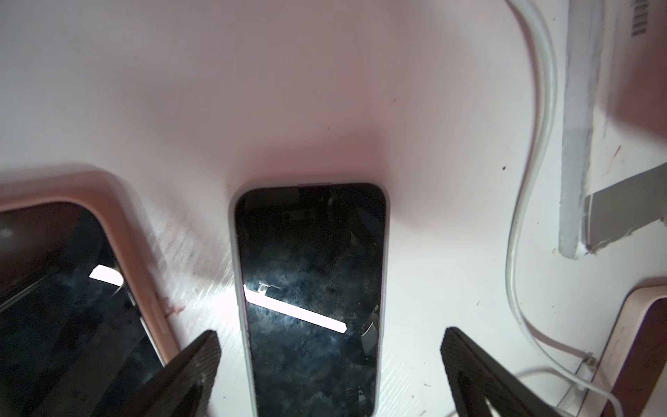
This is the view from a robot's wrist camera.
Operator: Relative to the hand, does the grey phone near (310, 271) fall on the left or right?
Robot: left
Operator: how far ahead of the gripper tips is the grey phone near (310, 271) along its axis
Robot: 1.0 in
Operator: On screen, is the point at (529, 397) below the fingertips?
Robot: yes
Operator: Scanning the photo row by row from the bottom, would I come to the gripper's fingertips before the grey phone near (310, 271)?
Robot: yes
